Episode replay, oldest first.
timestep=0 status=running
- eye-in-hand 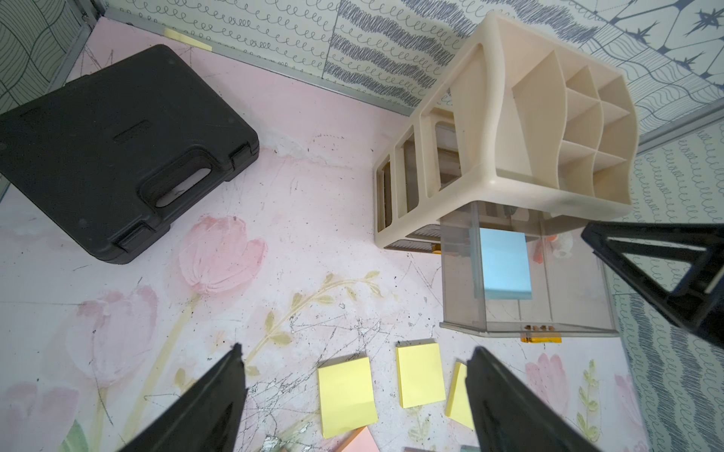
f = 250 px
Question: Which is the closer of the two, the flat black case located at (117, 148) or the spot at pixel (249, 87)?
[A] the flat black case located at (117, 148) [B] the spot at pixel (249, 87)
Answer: A

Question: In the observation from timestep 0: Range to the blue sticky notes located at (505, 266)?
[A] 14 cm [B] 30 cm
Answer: B

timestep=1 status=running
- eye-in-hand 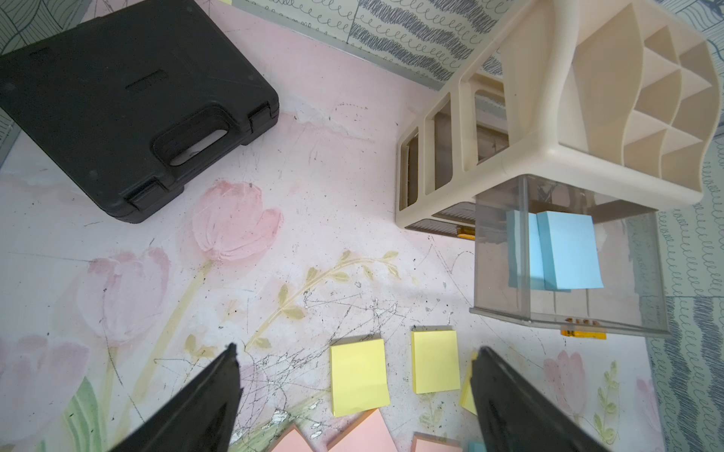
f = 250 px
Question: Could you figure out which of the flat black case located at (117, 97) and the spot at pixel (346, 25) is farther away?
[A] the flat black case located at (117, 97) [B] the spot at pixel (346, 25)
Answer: B

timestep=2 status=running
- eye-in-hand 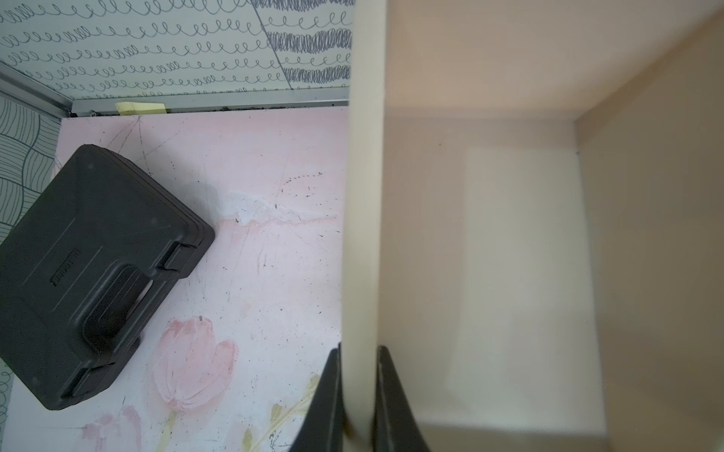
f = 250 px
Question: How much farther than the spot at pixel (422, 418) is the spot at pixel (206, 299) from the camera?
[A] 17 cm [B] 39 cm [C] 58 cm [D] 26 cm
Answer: A

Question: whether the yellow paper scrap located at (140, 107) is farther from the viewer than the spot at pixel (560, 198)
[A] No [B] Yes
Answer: B

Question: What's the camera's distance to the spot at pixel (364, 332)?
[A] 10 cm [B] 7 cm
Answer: B

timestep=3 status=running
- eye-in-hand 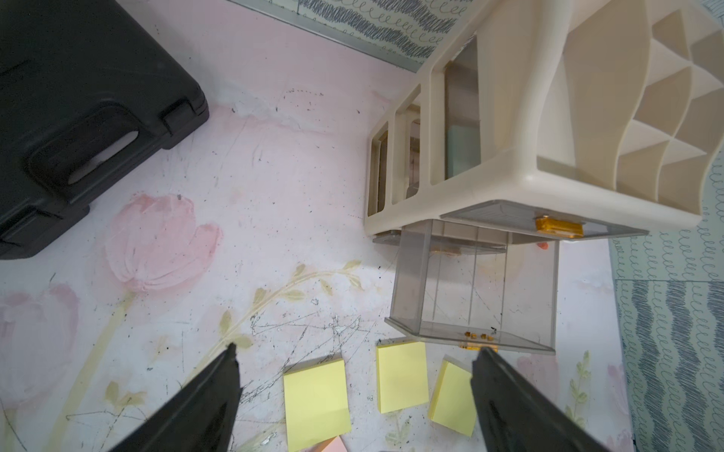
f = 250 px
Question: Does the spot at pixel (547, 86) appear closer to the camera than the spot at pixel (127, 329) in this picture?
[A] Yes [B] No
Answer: A

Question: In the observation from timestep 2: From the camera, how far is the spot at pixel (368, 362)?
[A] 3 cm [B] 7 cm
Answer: B

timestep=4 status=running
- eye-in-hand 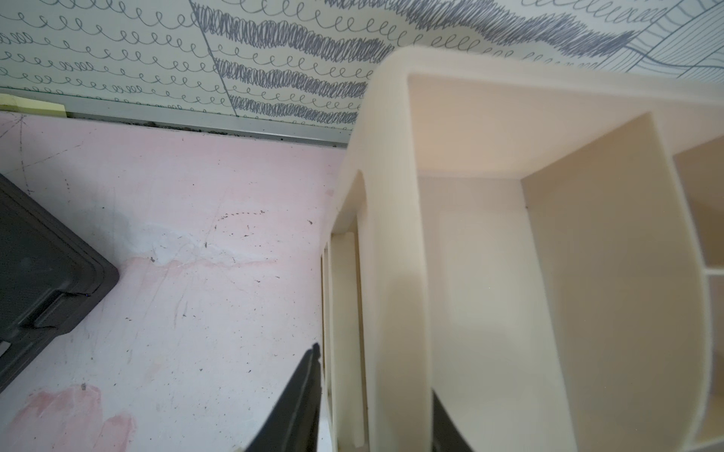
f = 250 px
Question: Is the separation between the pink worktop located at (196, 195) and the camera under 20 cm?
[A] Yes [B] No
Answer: B

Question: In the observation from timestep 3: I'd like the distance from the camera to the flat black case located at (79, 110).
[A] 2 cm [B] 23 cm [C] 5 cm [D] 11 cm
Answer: B

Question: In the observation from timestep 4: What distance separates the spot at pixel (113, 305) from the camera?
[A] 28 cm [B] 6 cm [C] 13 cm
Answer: A

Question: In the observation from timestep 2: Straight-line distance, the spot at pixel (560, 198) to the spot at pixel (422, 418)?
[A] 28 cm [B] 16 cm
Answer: B

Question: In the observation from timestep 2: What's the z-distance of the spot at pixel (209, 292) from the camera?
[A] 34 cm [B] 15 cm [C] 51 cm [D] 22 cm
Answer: A

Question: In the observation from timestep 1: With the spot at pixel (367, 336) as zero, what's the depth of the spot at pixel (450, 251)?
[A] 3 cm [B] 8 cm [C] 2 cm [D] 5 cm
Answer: B

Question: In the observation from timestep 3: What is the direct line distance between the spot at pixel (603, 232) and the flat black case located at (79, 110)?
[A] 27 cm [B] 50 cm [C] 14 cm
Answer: B

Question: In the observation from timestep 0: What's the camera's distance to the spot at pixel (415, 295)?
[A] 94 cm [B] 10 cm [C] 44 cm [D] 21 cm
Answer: C

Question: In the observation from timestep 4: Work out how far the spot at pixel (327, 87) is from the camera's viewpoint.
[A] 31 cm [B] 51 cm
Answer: A

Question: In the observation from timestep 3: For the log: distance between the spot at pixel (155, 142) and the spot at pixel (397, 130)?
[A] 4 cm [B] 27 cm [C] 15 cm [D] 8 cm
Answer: B

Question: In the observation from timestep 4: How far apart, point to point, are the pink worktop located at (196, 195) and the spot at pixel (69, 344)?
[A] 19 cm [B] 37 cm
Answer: A

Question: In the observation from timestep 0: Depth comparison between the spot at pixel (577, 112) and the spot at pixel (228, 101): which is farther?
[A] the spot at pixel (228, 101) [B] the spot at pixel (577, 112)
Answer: A

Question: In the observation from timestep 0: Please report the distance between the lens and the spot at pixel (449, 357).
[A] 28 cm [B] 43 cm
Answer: B

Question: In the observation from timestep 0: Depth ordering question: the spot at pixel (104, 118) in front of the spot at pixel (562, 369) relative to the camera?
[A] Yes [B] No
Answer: A

